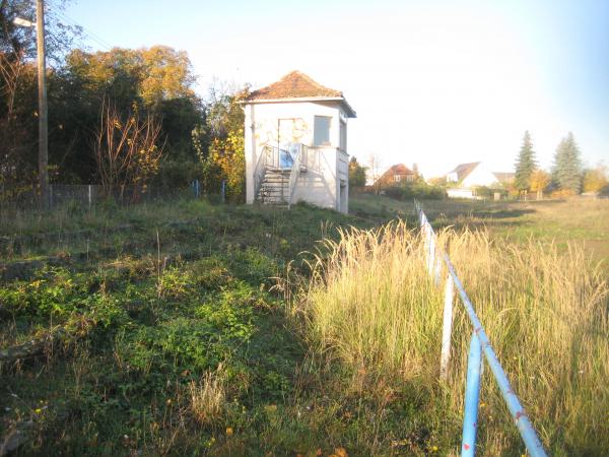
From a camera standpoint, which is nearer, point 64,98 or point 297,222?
point 297,222

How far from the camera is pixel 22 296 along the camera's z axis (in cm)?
471

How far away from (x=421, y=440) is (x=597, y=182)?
28300 mm

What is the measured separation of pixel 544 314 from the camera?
477 cm

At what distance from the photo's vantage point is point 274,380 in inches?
166

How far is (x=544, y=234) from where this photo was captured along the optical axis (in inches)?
696

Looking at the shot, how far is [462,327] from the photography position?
4680 millimetres

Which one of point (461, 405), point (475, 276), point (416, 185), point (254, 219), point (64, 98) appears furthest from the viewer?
point (416, 185)

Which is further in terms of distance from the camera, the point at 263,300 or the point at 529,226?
the point at 529,226

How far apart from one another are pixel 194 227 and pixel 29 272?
4.80 metres

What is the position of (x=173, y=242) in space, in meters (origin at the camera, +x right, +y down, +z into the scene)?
(-2.33, 0.24, 8.85)

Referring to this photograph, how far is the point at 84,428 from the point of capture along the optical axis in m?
3.16

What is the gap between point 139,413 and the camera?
3.44 meters

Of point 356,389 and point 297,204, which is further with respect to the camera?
point 297,204

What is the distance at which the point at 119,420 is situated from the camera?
3.38m

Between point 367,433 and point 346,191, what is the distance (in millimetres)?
21724

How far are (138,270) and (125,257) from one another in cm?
66

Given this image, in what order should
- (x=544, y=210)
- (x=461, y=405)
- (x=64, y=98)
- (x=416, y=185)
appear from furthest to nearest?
1. (x=416, y=185)
2. (x=544, y=210)
3. (x=64, y=98)
4. (x=461, y=405)

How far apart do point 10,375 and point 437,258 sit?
398cm

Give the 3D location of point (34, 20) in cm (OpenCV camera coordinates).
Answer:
(-962, -738, 1773)

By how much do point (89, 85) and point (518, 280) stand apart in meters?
18.4

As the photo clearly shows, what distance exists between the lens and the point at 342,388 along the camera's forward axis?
423 cm

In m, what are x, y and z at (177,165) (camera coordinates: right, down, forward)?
(-4.73, -2.36, 18.53)
